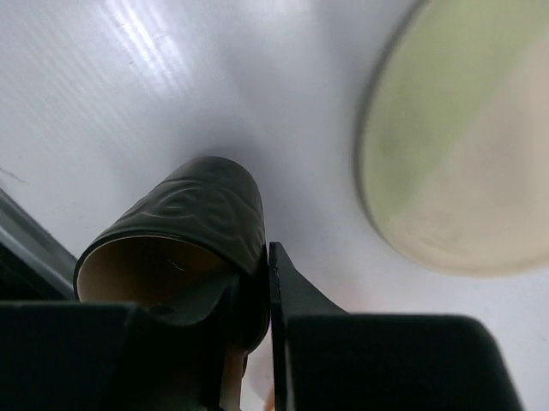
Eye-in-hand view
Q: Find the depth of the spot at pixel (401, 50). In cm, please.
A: 17.0 centimeters.
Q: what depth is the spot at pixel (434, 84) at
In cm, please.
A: 18.2 centimeters.
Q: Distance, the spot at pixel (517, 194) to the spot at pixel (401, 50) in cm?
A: 13.9 centimeters.
